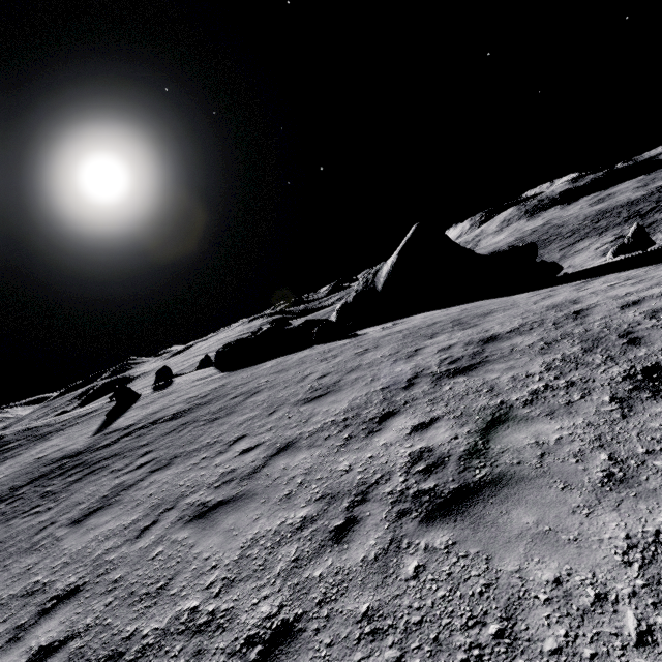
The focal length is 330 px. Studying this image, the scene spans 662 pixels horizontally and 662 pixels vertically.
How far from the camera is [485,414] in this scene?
5309 mm

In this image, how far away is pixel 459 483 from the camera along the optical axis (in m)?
4.02

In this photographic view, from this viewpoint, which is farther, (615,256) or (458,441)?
(615,256)

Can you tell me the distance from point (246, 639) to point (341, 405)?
5.08 m

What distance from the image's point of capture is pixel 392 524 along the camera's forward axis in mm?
3814

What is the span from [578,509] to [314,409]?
19.9ft

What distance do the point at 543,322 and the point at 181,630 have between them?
9.28m

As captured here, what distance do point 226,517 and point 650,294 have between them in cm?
1004

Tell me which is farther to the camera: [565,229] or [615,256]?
[565,229]

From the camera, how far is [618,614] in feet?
7.45

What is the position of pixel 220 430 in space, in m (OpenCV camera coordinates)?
(-3.26, 2.95, 9.78)

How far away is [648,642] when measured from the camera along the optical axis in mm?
2082

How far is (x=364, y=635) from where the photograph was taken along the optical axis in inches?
110

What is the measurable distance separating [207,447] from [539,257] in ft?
180

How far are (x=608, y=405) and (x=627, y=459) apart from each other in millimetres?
1157

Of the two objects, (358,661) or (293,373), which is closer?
(358,661)

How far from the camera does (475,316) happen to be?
41.6ft

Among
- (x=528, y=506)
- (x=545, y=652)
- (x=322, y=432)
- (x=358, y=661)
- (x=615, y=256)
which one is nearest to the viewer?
(x=545, y=652)

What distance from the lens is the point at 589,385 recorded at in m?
4.99

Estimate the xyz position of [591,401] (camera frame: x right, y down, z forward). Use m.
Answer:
(3.61, 0.98, 4.59)

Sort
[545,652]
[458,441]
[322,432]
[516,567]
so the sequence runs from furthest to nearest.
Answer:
1. [322,432]
2. [458,441]
3. [516,567]
4. [545,652]

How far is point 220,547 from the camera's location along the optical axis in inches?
182

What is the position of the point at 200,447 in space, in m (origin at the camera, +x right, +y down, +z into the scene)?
(-3.59, 3.20, 9.09)
